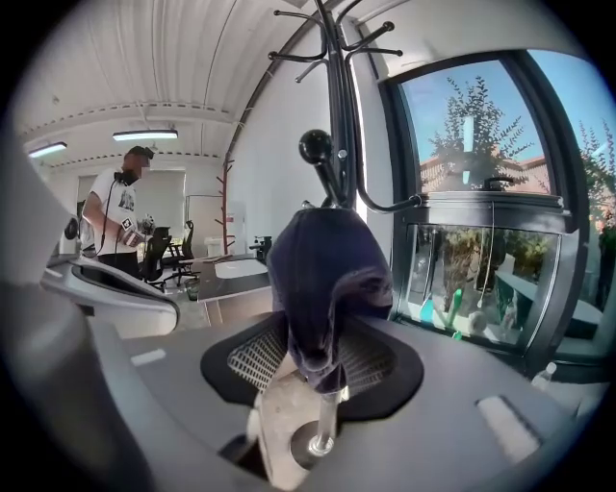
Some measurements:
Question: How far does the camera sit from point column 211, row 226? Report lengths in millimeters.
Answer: 2877 millimeters

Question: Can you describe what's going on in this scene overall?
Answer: A fisheye view shows a bright room with white walls, a ribbed white ceiling and large dark-framed windows looking out on greenery. A dark fabric item hangs from a black coat stand in the middle, above a grey surface. On the left, someone in a white T-shirt stands looking down at something in their hands.

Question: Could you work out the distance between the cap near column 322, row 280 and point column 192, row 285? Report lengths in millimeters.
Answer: 3041 millimeters

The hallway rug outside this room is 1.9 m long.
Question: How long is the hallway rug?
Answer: 1.9 m

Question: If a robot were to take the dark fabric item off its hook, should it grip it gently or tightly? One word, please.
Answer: Gently

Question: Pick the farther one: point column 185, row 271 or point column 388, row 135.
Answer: Point column 185, row 271

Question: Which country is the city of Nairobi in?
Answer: Kenya

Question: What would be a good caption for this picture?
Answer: A dark cloth item hangs on a black coat stand in a sunlit workspace.

